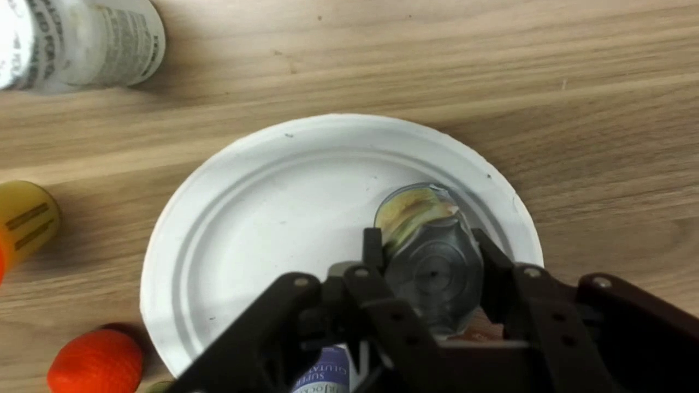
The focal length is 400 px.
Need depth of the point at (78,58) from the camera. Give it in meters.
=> 0.134 m.
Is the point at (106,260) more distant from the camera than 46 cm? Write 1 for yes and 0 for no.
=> 0
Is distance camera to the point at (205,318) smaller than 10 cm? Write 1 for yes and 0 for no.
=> 0
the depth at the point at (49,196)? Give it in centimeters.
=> The camera is 21.6 cm from the point at (49,196).
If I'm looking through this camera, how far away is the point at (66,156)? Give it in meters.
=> Somewhere near 0.210 m.
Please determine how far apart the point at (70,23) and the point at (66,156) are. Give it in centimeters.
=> Somewhere around 10.8 cm.
